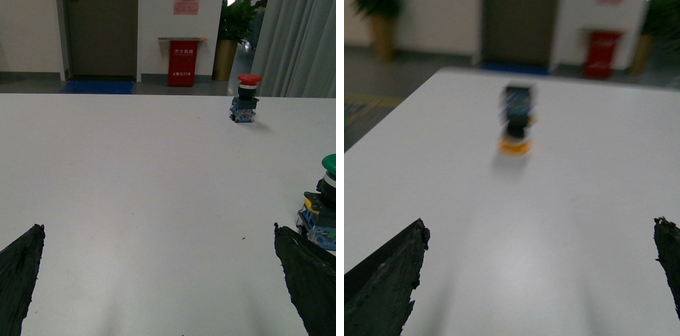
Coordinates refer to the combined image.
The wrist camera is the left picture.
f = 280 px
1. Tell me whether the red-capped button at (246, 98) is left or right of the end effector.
right
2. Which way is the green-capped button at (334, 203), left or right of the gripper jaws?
right
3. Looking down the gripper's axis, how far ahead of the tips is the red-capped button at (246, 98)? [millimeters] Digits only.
386
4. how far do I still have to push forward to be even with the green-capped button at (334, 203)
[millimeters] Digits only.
93
